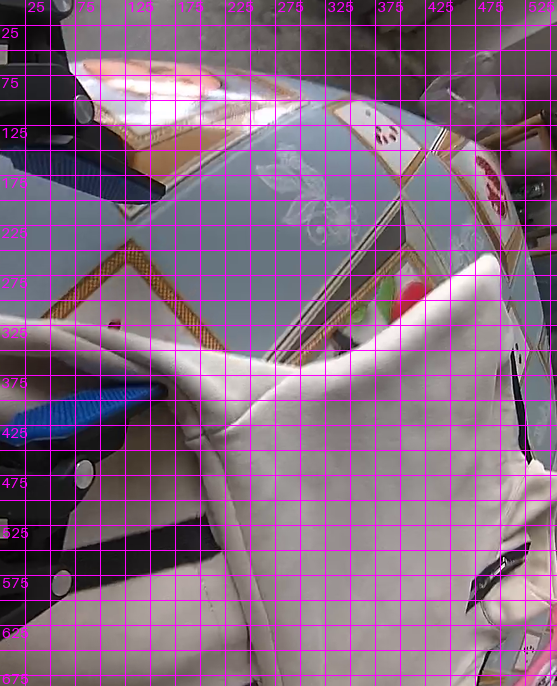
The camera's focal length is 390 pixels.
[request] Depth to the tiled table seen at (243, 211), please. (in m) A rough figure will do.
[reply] Roughly 0.16 m from the viewpoint.
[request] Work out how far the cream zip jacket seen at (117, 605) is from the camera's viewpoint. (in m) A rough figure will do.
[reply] 0.11 m, roughly.
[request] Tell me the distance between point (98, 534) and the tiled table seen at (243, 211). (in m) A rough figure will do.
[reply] Roughly 0.14 m in a straight line.
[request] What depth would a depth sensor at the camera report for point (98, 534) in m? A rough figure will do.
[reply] 0.11 m or so.
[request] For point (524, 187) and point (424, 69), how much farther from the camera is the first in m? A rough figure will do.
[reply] Roughly 0.19 m.
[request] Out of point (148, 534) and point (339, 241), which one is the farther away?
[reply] Point (339, 241), by depth.
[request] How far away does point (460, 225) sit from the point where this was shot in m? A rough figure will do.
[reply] It's about 0.25 m away.
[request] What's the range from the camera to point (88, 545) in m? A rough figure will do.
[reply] Looks like 0.11 m.
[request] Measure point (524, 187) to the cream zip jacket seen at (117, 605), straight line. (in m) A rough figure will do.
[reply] Around 1.79 m.
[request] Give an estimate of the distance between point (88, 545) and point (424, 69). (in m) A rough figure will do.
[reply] It's about 1.60 m.
